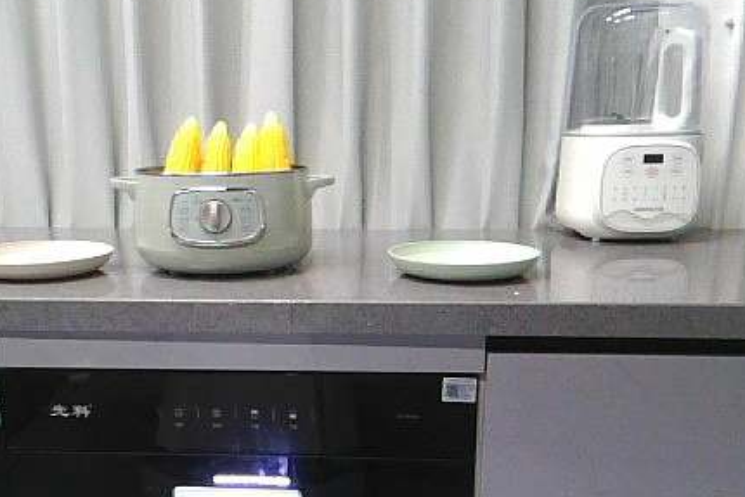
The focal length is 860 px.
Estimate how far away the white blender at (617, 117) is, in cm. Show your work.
True span ~ 23.1 cm
Endpoints: (565, 116), (700, 121)
Span in pixels = sqrt((700 - 565)**2 + (121 - 116)**2) = 135 px
Depth = focal length * true span / span in pixels = 860 * 23.1 / 135 = 147.2 cm
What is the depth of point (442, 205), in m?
1.596
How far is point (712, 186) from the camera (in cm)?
152.3
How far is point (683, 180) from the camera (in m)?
1.335
